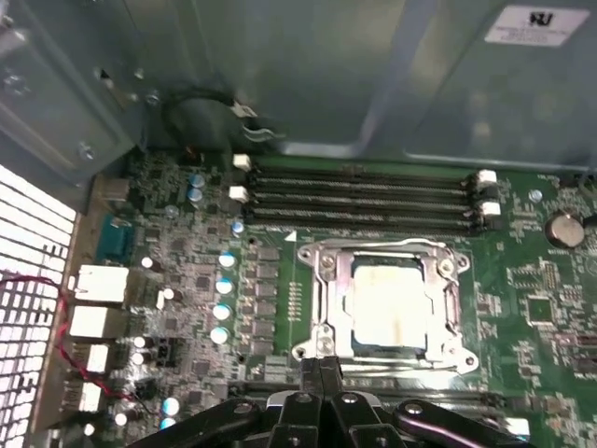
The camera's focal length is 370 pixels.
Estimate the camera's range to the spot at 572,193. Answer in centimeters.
24.1 cm
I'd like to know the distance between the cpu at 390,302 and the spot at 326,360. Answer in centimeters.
7.3 cm
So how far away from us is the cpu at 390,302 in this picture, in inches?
8.1 in
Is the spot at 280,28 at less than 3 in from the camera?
No
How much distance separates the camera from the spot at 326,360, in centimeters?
14.8 cm
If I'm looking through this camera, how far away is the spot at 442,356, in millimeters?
202 mm
